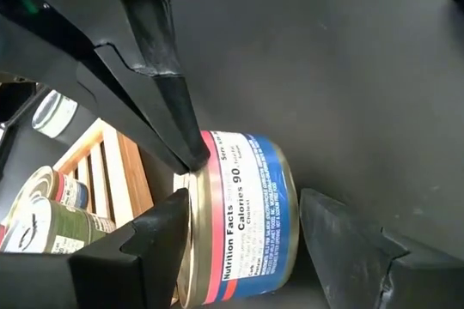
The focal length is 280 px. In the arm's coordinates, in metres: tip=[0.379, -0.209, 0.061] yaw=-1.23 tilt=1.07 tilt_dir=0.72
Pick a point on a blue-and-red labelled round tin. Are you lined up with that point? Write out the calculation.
Blue-and-red labelled round tin: pixel (249, 218)
Spot straight below the gripper: (242, 205)
Gap right in the image ≈ 0.005 m
Gap up in the image ≈ -0.008 m
Image right, in the arm's axes = (cos(yaw), sin(yaw)) = (cos(-1.23), sin(-1.23)) = (0.334, -0.942)
Image up, in the arm's axes = (-sin(yaw), cos(yaw)) = (0.942, 0.334)
Move = gap right * image right + gap up * image up = 0.005 * (0.334, -0.942) + (-0.008) * (0.942, 0.334) = (-0.006, -0.007) m
New position = tip + move = (0.379, -0.209) + (-0.006, -0.007) = (0.373, -0.216) m
Distance to move = sqrt((-0.006)^2 + (-0.007)^2) = 0.009 m
Lined up (within 0.02 m)? 0.009 < 0.02, so yes
